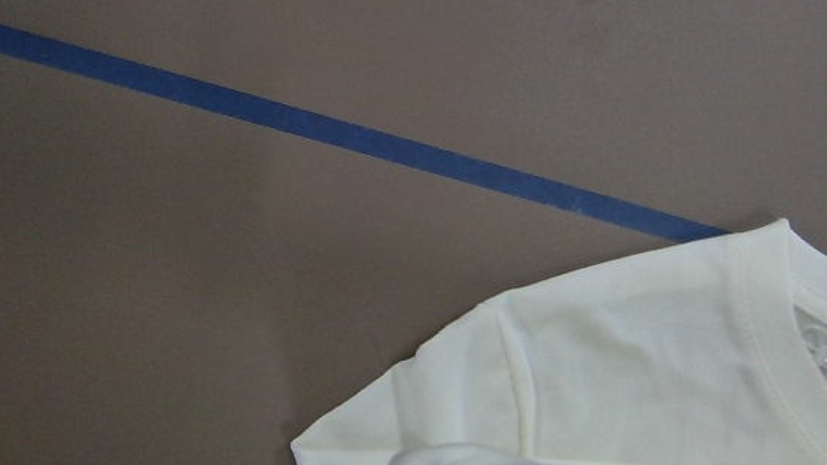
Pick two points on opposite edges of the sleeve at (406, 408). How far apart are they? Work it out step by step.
Real span ≈ 8.1 cm
Opposite edges: (292, 447), (509, 374)
Apparent span = √((509 − 292)² + (447 − 374)²) = 229 px
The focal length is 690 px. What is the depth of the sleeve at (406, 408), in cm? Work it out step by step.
Distance from the camera = focal length × real span ÷ apparent span = 690 × 8.1 ÷ 229 = 24.4 cm
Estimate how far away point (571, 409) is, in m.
0.25
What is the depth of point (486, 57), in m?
0.27
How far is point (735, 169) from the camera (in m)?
0.28
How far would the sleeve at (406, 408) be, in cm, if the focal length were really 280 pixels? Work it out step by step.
Distance from the camera = focal length × real span ÷ apparent span = 280 × 8.1 ÷ 229 = 9.9 cm
